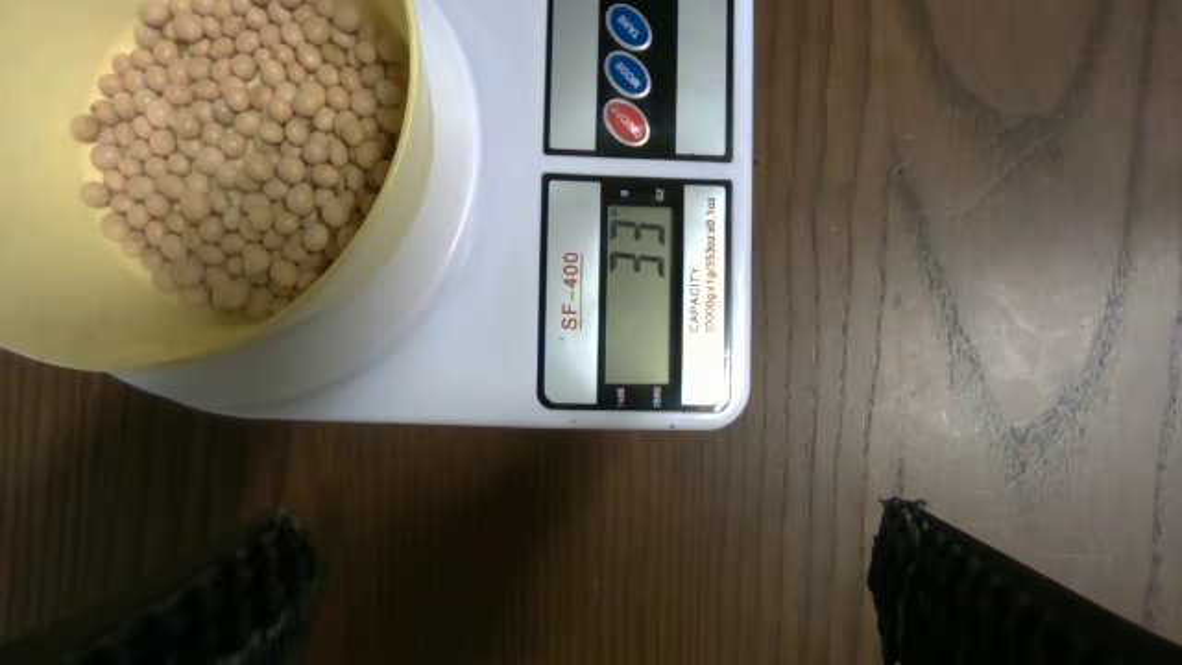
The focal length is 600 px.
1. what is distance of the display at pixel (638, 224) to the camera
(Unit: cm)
About 17.6 cm from the camera.
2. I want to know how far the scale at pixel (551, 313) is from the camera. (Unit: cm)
17.4 cm from the camera.
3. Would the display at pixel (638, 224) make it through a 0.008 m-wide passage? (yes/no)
no
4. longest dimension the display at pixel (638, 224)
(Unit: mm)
Approximately 51 mm.
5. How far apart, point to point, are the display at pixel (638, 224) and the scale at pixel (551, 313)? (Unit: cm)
I get 3.6 cm.
